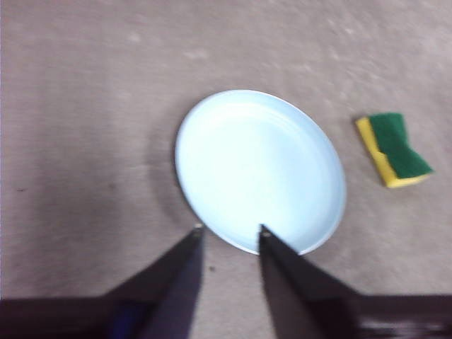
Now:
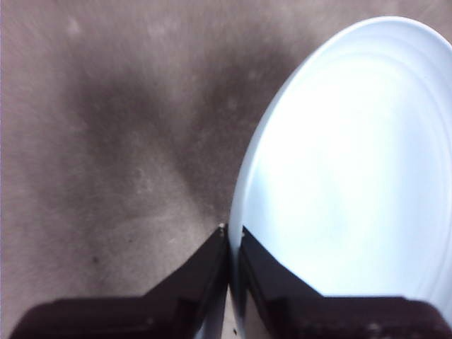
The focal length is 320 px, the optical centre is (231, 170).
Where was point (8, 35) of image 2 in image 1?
[83, 27]
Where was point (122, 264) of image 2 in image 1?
[134, 195]
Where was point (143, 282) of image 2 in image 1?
[148, 213]
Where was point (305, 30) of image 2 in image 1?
[290, 80]
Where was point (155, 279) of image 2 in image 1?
[158, 214]
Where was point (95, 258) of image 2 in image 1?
[113, 186]
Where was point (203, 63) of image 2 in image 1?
[218, 80]
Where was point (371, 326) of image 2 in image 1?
on the gripper
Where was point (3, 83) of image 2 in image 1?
[72, 53]
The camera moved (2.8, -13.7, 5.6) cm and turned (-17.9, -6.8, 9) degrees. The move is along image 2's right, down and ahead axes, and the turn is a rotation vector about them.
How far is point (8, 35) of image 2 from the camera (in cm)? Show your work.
Match in image 1: (83, 27)
Lens distortion: small
Corrected for the turn = (83, 27) rotated by (17.9, 6.8, -9) degrees = (71, -75)
Parallax in y = -75 - 35 = -110 px
Pixels from centre = -75 - 170 = -245 px
Depth = (focal length × move down - pixels from centre × move ahead) / parallax = (320 × (-13.7) - (-245) × 5.6) / (-110) = (-4384 - (-1372)) / (-110) = -3012 / (-110) = 27.4 cm
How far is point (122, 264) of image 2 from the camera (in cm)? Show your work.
Match in image 1: (134, 195)
Lens distortion: small
Corrected for the turn = (134, 195) rotated by (17.9, 6.8, -9) degrees = (170, 107)
Parallax in y = 107 - 264 = -157 px
Pixels from centre = 107 - 170 = -63 px
Depth = (focal length × move down - pixels from centre × move ahead) / parallax = (320 × (-13.7) - (-63) × 5.6) / (-157) = (-4384 - (-352.8)) / (-157) = -4031.2 / (-157) = 25.7 cm
